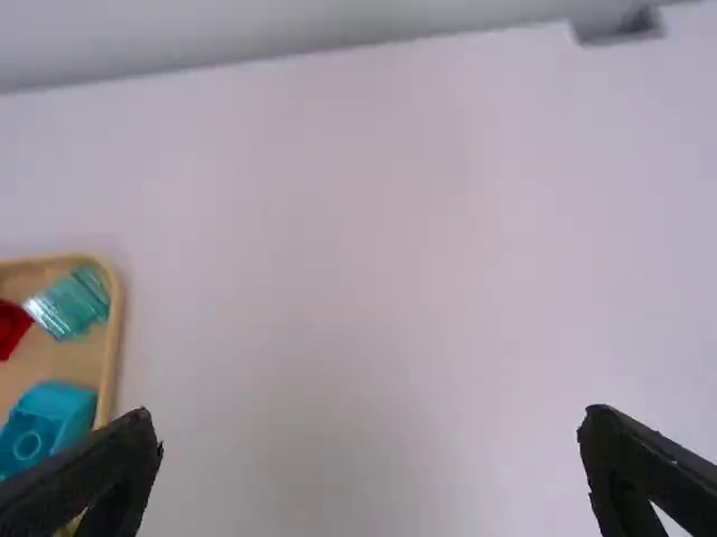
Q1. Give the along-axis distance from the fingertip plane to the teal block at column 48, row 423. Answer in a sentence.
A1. Ignoring sideways offset, the teal block at column 48, row 423 is ahead of the fingertips along the gripper's pointing direction by 9 centimeters.

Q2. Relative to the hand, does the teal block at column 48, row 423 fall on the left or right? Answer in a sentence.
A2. Compared with the jaws, the teal block at column 48, row 423 is off to the left.

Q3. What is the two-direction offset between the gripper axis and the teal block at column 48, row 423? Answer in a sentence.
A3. Aligning the claw with the teal block at column 48, row 423 in the end effector's frame takes 16 centimeters to the left and 9 centimeters down.

